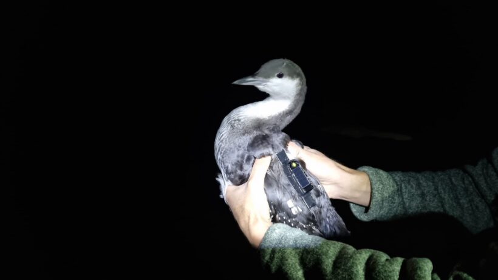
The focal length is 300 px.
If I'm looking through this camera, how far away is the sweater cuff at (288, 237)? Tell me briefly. 49.8 centimeters, roughly.
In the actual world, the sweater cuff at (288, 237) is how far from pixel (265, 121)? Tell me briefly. Around 28.3 centimeters.
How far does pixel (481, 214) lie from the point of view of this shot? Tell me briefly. That's 70.2 centimeters.
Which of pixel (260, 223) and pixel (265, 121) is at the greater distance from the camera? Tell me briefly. Pixel (265, 121) sits farther back.
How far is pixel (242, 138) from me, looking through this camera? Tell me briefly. The camera is 67.3 centimeters from pixel (242, 138).
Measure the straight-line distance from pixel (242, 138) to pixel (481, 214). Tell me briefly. Around 57.7 centimeters, point to point.
